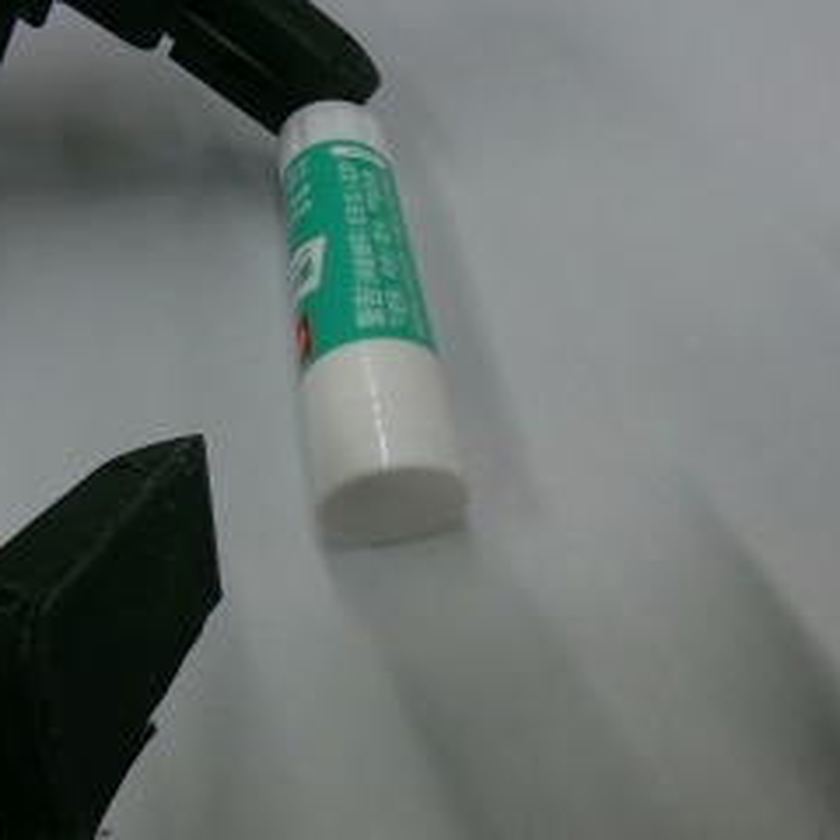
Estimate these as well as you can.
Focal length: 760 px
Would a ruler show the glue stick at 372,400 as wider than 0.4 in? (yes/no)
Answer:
Yes.
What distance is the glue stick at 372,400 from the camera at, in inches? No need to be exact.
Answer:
About 5 in.
